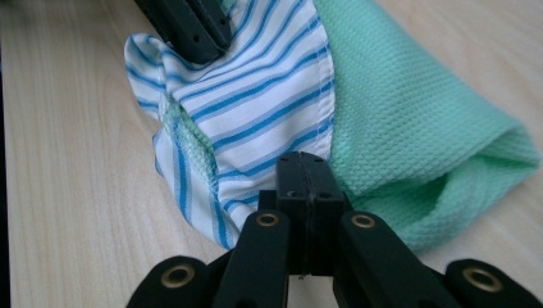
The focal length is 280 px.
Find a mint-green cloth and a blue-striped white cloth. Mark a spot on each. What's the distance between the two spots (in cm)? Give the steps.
Mint-green cloth: at (434, 153), depth ≈ 10.4 cm
Blue-striped white cloth: at (242, 107), depth ≈ 9.8 cm
Difference across the image ≈ 7.3 cm
Depth difference = 10.4 - 9.8 = 0.6 cm
Total distance = √(difference across the image² + depth difference²) = √(7.3² + 0.6²) = 7.3 cm
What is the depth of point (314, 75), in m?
0.107
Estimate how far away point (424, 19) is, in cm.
16.1
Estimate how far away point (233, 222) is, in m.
0.087
